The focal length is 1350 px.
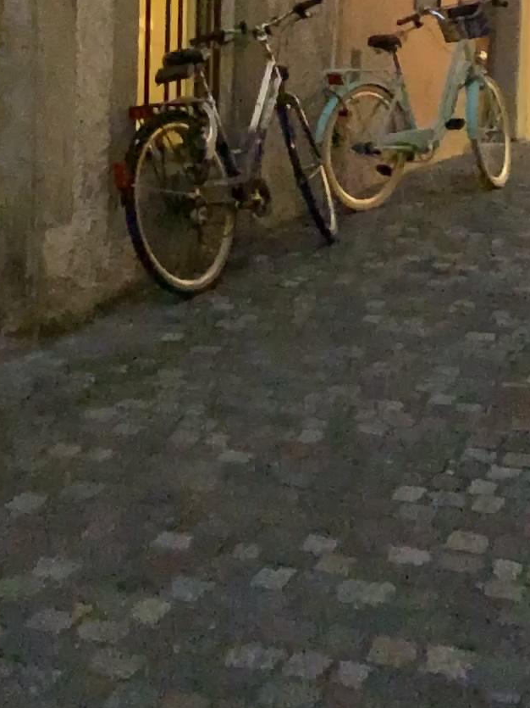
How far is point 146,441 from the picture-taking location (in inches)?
142

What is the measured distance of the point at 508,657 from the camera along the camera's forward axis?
2496 mm

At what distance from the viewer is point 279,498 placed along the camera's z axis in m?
3.22

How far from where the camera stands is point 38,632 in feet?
8.65

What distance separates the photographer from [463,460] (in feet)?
11.2

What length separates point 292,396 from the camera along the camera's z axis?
3915 millimetres

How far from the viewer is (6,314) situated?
182 inches

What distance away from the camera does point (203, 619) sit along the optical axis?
2.67 m
